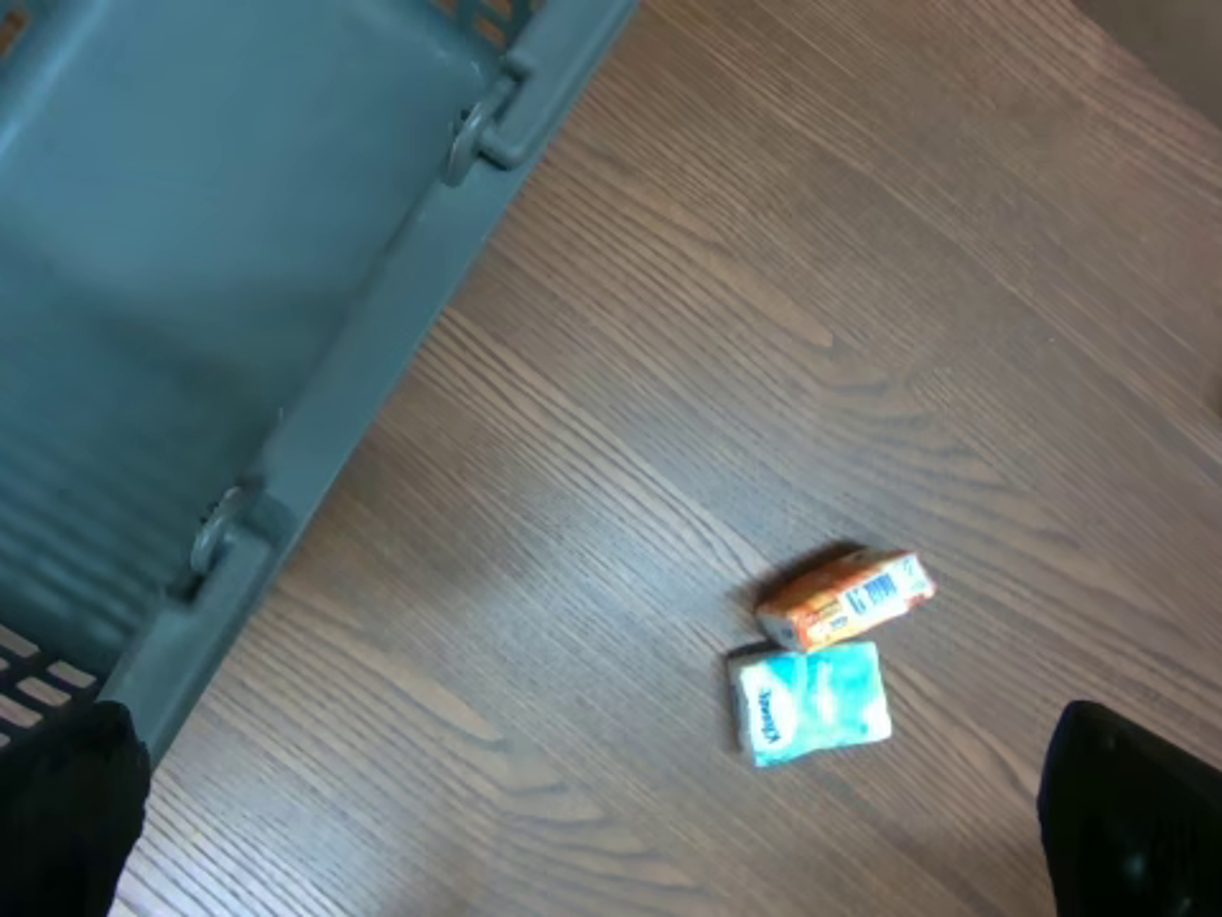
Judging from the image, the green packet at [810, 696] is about 7.6 cm long.
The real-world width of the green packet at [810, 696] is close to 4.9 cm.
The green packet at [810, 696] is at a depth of 42.5 cm.
